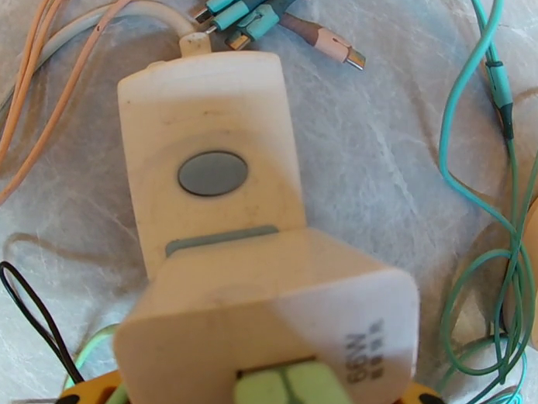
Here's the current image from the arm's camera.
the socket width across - 2.0 in.
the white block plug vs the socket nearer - The white block plug.
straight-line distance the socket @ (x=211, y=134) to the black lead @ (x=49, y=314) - 4.3 in.
